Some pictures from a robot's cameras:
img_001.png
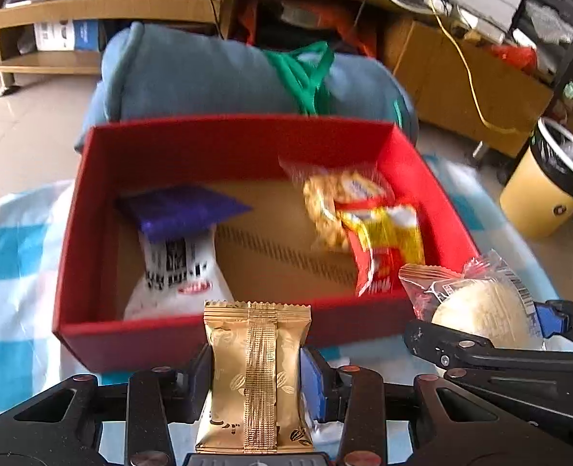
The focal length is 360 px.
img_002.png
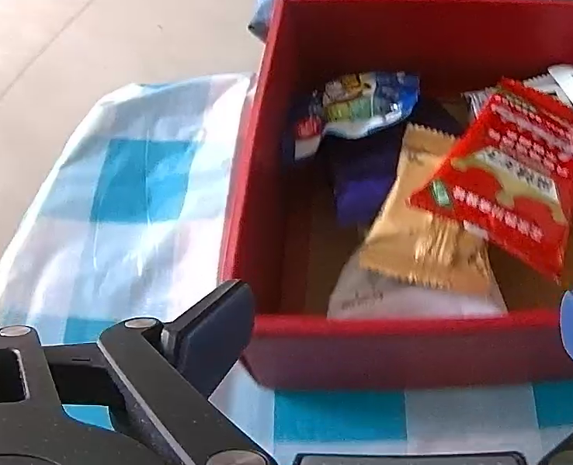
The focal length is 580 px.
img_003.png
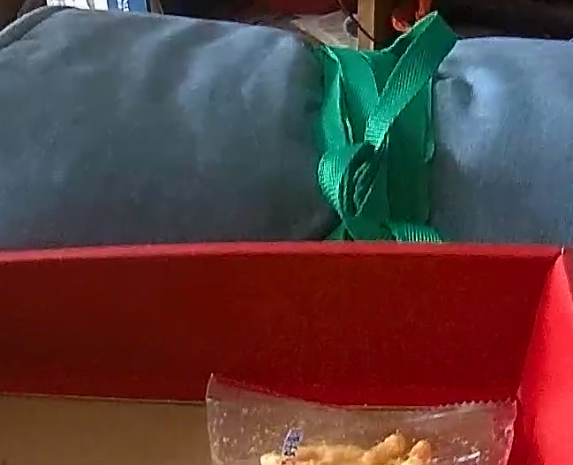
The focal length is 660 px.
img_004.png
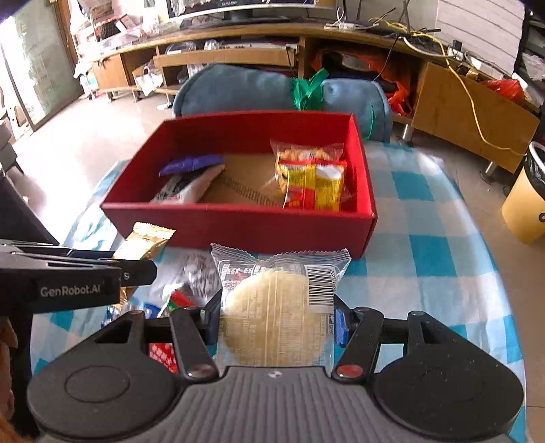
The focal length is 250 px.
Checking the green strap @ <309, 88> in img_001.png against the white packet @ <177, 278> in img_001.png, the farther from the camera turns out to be the green strap.
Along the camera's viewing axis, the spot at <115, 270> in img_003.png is 8.5 inches out.
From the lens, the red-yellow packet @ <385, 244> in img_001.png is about 10.2 inches away.
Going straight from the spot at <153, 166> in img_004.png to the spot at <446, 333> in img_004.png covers 14.3 inches.
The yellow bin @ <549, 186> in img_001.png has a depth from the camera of 29.3 inches.
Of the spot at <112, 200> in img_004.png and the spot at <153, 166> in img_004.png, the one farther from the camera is the spot at <153, 166> in img_004.png.
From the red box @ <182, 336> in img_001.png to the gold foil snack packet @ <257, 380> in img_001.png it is 2.5 inches.
